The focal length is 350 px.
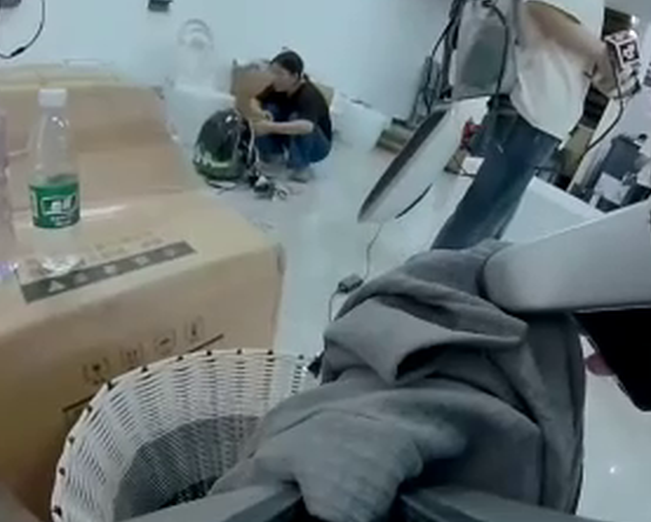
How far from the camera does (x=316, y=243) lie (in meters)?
1.666

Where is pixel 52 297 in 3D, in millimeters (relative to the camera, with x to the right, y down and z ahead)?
(-328, 35, 369)

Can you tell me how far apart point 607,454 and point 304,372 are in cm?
132.7

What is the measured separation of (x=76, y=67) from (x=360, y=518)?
1042 millimetres

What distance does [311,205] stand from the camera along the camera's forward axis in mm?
2080

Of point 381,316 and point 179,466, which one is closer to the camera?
point 381,316

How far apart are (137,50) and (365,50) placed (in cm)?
234.1

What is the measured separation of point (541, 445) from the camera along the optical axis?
0.098m

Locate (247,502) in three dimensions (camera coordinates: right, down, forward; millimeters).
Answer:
(-22, 64, 81)

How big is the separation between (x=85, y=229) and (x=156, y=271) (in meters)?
0.174

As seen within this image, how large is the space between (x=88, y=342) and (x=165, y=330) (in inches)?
4.43

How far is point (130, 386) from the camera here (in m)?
0.379

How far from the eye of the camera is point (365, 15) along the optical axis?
3.425 meters

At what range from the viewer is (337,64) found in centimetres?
350.5

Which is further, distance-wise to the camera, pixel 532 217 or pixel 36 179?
pixel 532 217

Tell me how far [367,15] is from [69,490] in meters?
4.315

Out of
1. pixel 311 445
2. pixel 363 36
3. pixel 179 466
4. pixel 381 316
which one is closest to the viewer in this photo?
pixel 311 445

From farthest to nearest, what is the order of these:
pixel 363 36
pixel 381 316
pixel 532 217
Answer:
pixel 363 36 → pixel 532 217 → pixel 381 316

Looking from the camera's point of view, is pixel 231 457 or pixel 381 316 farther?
pixel 231 457

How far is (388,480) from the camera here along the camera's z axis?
0.086 m

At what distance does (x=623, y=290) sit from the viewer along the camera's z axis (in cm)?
8.5

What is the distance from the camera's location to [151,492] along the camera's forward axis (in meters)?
0.434

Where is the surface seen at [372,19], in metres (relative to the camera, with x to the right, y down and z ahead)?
(0.470, -2.622, 3.498)
